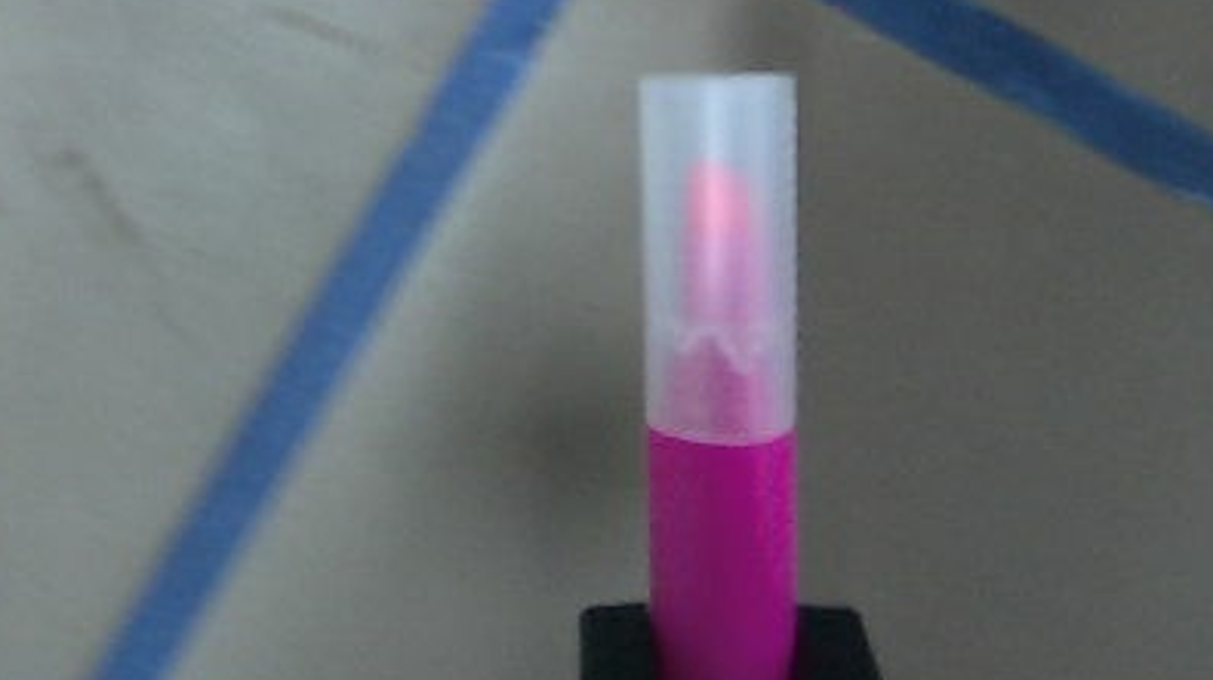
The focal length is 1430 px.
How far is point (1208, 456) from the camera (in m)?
0.213
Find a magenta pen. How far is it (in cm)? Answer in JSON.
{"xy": [712, 130], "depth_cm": 13.9}
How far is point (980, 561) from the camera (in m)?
0.215
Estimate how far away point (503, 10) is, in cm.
19.6
